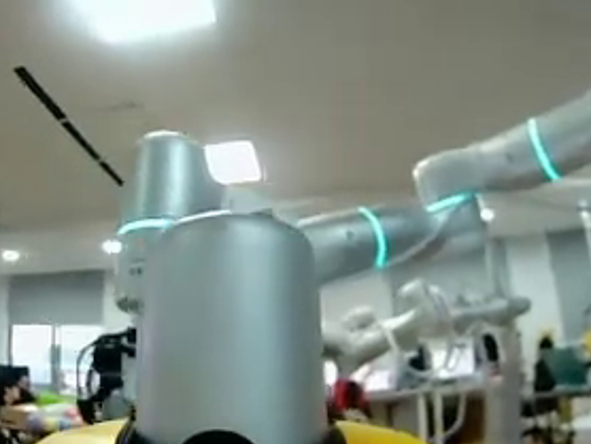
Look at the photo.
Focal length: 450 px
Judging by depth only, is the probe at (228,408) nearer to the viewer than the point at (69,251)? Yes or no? yes
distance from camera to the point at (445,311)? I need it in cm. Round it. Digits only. 157
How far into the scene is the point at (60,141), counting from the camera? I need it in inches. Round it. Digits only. 113
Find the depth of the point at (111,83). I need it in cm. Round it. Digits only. 243
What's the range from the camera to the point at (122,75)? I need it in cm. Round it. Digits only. 239
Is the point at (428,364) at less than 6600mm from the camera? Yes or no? yes
